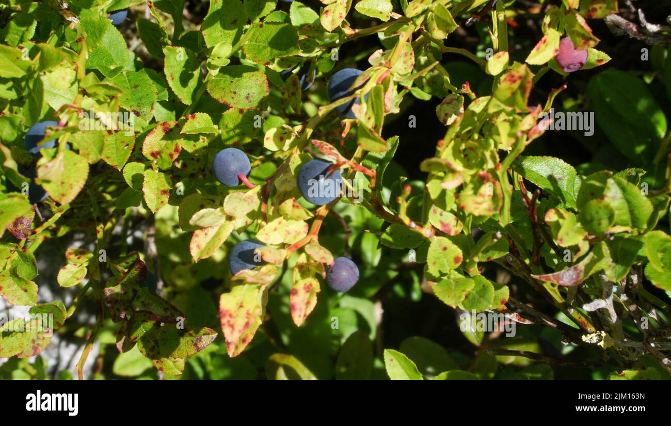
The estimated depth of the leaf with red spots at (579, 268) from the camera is 11.8 centimetres.
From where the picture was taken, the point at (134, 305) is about 14.6 centimetres away.
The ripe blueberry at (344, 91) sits 13.3 centimetres from the camera.
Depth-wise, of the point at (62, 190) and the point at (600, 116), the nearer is the point at (62, 190).
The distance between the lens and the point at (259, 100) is 14.0 centimetres.
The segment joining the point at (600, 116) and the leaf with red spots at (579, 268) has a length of 6.2 centimetres.
